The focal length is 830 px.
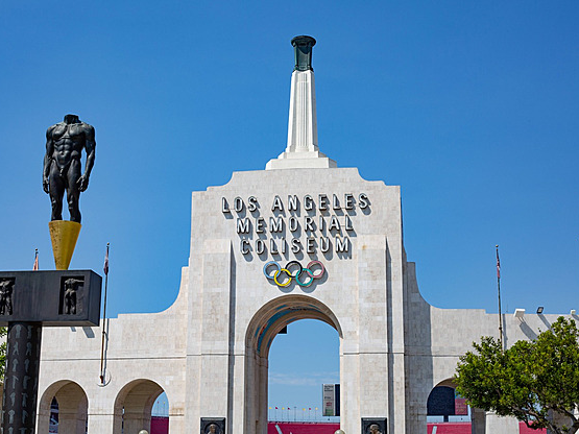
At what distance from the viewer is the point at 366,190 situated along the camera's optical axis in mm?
50715

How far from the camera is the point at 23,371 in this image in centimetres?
2229

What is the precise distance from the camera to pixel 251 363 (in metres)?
50.6

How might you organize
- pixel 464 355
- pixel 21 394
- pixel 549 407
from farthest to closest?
pixel 464 355 > pixel 549 407 > pixel 21 394

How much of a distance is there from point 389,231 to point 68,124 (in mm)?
28684

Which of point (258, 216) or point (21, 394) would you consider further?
point (258, 216)

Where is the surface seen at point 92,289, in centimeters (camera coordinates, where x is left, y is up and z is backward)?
(544, -200, -2280)

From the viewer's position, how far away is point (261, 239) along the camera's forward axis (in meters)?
50.6

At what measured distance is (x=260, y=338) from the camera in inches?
2092

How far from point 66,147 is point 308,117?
31344 millimetres

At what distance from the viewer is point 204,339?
1940 inches

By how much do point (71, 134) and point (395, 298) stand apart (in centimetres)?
2871

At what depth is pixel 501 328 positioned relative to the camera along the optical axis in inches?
1984

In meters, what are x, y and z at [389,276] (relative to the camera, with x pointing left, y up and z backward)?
(-5.97, -3.58, -49.38)

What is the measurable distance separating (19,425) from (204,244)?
96.6ft

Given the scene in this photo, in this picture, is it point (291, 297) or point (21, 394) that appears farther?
point (291, 297)

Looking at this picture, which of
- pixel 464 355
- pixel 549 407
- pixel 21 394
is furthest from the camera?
pixel 464 355

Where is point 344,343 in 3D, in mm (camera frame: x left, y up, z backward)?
(-3253, -7457, -48707)

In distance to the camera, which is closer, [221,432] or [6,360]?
[6,360]

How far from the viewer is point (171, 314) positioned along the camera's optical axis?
170 feet

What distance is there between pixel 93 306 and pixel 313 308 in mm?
30705

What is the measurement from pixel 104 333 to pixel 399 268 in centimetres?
1888

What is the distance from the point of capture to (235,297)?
164ft
